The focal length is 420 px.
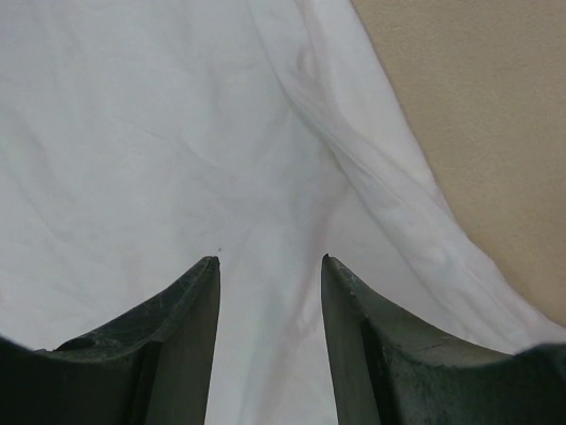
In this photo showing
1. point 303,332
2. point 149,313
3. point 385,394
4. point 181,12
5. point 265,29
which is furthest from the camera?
point 303,332

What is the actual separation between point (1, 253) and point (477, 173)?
0.27m

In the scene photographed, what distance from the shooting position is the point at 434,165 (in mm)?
222

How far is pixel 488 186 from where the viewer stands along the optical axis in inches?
8.78

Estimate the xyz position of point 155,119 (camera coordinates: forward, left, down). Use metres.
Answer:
(0.223, 0.068, -0.050)

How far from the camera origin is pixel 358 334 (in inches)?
3.30

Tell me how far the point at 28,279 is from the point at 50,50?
0.13 meters

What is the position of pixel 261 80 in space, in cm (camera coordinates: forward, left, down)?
(21.7, 1.1, -6.8)

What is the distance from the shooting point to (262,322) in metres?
0.24

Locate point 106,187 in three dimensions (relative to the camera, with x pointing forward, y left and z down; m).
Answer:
(0.232, 0.098, -0.014)

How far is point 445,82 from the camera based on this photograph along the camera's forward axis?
0.21 m

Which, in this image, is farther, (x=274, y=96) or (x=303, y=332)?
(x=303, y=332)

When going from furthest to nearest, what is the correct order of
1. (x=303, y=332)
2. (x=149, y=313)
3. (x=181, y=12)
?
(x=303, y=332), (x=181, y=12), (x=149, y=313)

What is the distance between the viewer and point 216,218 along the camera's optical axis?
0.761 ft

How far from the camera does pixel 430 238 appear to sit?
208 mm

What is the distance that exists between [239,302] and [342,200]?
0.270ft

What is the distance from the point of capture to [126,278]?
0.790ft

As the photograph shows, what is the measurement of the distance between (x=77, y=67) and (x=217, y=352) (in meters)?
0.18

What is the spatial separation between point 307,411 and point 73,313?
15.2cm

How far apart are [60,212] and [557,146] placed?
271mm

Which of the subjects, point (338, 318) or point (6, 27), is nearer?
point (338, 318)

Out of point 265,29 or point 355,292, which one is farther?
point 265,29

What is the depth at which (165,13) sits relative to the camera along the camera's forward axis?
213 millimetres
